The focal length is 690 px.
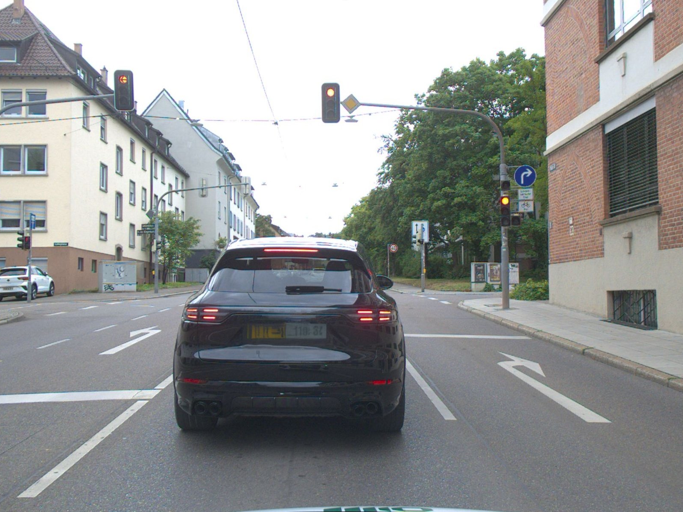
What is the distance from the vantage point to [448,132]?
41.0 m

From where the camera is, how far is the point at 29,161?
122ft

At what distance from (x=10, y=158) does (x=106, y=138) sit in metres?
5.65

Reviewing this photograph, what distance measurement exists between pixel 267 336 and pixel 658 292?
10.9 meters

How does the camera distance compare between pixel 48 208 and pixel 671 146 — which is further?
pixel 48 208

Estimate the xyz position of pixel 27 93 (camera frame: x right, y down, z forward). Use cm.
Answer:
(-1698, -838, 3718)

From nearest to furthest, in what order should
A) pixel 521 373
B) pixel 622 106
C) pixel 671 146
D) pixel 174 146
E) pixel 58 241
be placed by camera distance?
pixel 521 373 → pixel 671 146 → pixel 622 106 → pixel 58 241 → pixel 174 146

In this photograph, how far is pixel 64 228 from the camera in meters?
36.8

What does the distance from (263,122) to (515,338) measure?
17.1m

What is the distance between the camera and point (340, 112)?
1915 centimetres

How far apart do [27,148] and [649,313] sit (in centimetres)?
3311

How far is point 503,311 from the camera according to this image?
61.0 feet

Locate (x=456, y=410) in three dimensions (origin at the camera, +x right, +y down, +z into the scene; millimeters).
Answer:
(1191, 1517, 7126)

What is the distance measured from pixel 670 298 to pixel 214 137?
202ft

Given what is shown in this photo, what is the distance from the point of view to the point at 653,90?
44.6 ft

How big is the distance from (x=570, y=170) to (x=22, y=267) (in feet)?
84.6

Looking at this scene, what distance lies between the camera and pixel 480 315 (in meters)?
18.8

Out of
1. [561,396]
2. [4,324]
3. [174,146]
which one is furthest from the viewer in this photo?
[174,146]

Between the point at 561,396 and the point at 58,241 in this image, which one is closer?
the point at 561,396

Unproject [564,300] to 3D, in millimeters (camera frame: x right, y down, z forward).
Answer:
(6107, 1166, 18849)

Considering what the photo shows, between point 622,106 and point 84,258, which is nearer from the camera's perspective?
point 622,106

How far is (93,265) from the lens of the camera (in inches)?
1586

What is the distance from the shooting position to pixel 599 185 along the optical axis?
54.1 ft
